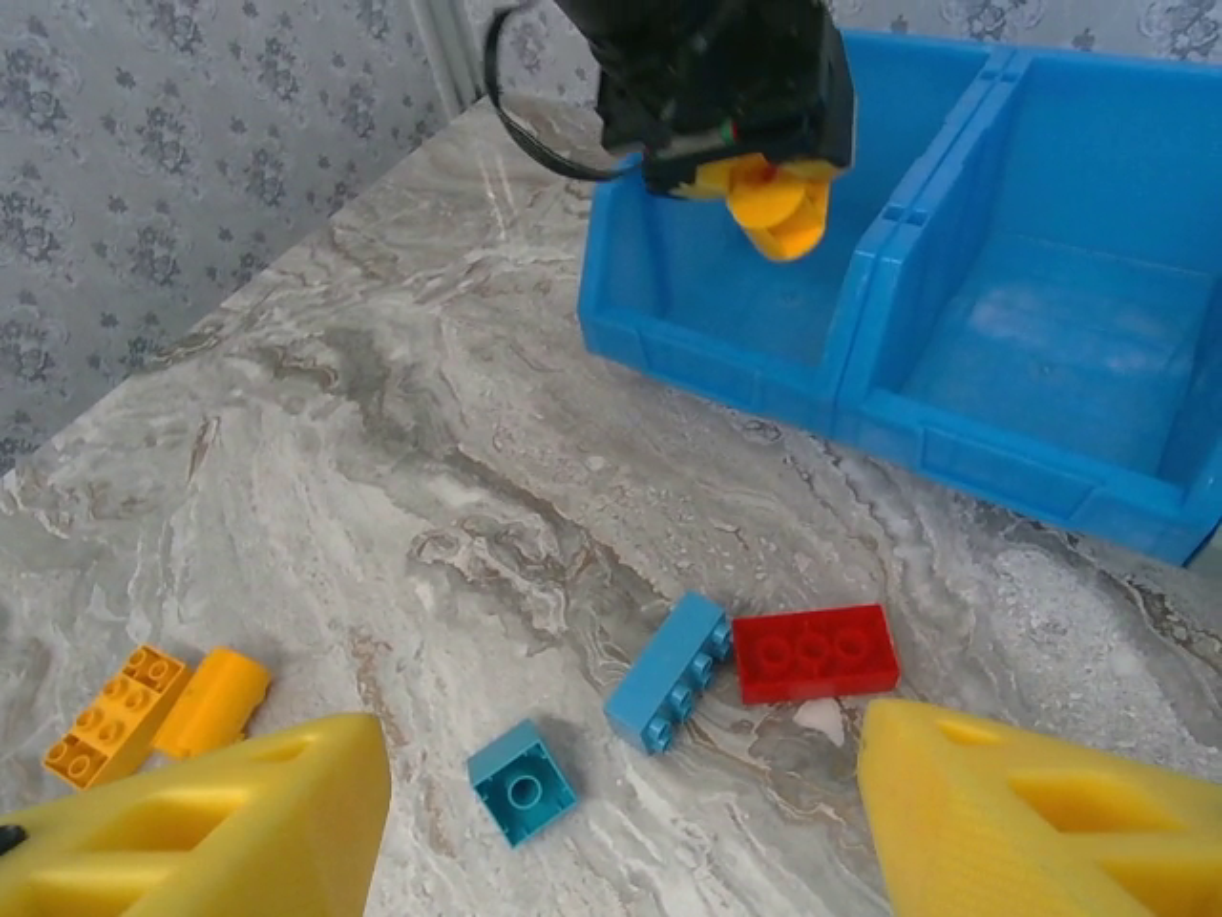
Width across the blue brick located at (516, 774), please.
about 3.1 cm
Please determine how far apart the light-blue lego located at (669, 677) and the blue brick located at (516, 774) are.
about 7.2 cm
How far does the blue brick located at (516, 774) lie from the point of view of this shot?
about 29.5 cm
